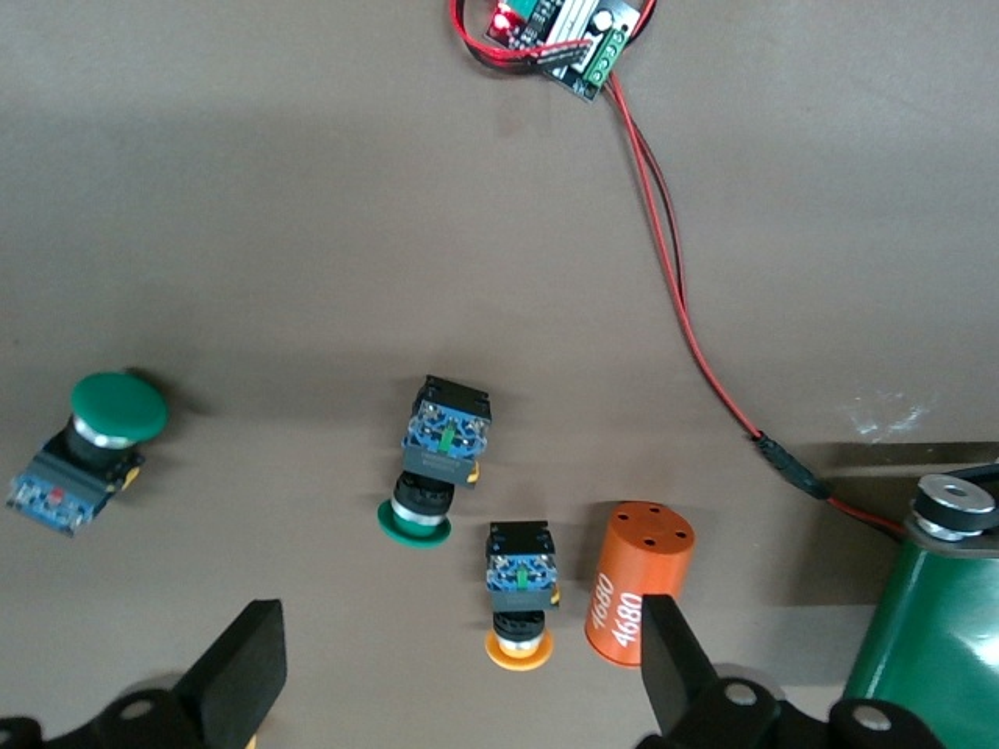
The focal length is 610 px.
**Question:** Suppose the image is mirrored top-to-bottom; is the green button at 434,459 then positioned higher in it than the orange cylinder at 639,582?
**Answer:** no

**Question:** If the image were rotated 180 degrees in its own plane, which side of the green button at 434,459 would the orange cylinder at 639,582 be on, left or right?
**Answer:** left

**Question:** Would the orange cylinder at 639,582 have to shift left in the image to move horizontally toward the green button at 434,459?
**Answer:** yes

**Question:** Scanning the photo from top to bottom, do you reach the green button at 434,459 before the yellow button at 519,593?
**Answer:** yes

